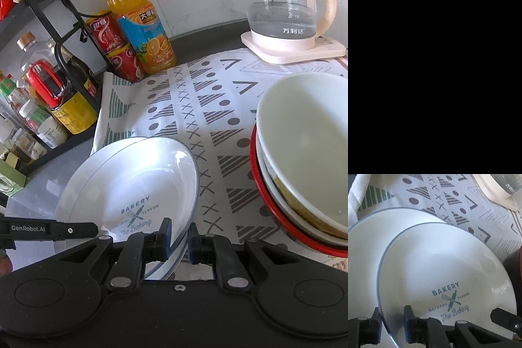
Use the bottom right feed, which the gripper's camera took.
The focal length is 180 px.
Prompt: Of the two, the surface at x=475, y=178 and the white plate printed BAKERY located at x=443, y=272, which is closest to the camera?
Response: white plate printed BAKERY located at x=443, y=272

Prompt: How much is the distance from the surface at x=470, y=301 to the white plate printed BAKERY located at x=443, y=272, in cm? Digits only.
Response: 5.0

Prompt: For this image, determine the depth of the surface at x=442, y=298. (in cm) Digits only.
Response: 19.5

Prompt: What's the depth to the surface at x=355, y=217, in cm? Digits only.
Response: 18.8

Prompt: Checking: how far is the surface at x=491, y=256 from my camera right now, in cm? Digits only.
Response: 22.6

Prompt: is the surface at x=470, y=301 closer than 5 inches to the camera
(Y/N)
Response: N

